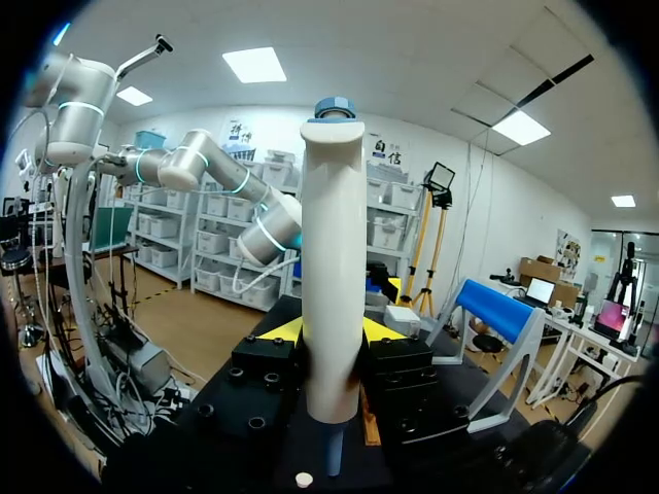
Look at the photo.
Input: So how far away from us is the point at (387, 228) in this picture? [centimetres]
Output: 199.3cm.
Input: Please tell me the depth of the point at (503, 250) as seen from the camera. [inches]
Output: 97.7in.
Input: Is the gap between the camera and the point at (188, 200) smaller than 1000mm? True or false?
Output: False.
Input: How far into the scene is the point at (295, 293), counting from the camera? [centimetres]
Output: 228.7cm.
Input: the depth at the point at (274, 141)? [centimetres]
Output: 255.3cm.
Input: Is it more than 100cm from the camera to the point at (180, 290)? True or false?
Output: True.
